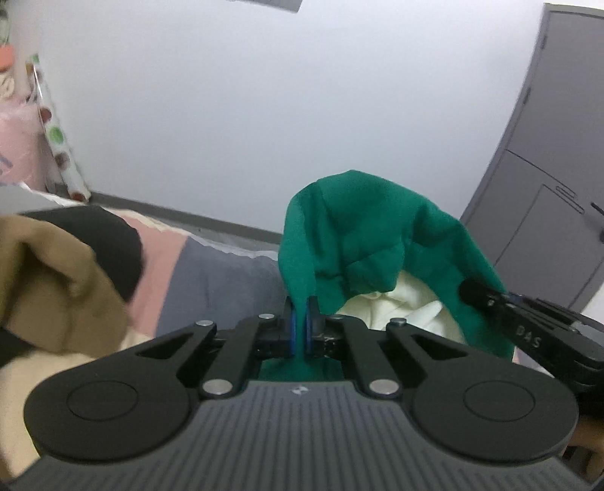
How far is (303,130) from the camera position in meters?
1.131

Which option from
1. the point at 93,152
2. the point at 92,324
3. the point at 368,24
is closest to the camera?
the point at 92,324

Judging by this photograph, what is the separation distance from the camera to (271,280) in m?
0.393

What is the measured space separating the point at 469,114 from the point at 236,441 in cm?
153.8

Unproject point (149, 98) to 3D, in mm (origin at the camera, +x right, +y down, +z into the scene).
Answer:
(-653, -617, 939)

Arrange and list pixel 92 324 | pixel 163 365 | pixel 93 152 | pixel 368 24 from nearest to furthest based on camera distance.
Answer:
pixel 163 365 < pixel 92 324 < pixel 368 24 < pixel 93 152

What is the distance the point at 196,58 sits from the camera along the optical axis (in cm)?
88.1

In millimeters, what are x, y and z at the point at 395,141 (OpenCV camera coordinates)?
(417, -478, 1202)

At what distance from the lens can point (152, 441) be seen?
0.129ft

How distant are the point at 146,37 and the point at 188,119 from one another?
1.431 feet

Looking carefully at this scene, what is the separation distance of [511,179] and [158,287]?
1.544m

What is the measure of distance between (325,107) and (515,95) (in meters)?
1.100

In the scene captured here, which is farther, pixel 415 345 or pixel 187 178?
pixel 187 178

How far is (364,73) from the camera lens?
100.3 centimetres

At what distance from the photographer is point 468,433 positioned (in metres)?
0.041

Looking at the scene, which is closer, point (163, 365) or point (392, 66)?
point (163, 365)

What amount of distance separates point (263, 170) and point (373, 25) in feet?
2.667

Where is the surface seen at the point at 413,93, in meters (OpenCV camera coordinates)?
(0.484, -0.677, 1.066)

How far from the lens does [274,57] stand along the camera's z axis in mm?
930

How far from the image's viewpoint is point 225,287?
13.94 inches

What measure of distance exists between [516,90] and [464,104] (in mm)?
409

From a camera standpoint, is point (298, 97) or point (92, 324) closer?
point (92, 324)

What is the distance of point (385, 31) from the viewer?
35.03 inches
